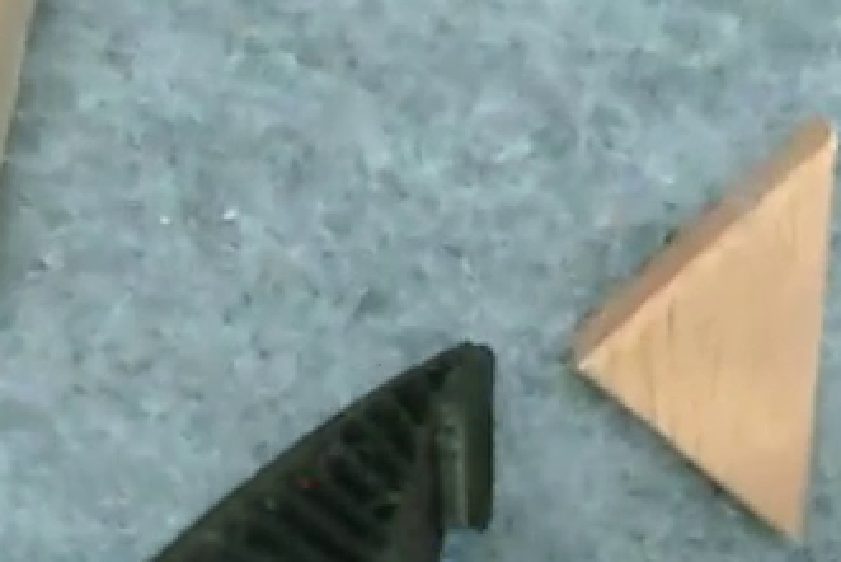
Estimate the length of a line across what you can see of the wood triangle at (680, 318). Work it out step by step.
Physical span ≈ 2.4 cm
Endpoints: (593, 311), (821, 330)
Span in pixels = √((821 − 593)² + (330 − 311)²) = 229 px
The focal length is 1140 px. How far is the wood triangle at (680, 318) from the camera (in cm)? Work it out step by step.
Distance from the camera = focal length × physical span / span in pixels = 1140 × 2.4 / 229 = 11.9 cm
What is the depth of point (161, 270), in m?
0.124
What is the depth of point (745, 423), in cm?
11.9
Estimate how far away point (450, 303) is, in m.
0.124
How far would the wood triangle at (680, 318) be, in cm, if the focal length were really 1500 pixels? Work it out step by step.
Distance from the camera = focal length × physical span / span in pixels = 1500 × 2.4 / 229 = 15.7 cm
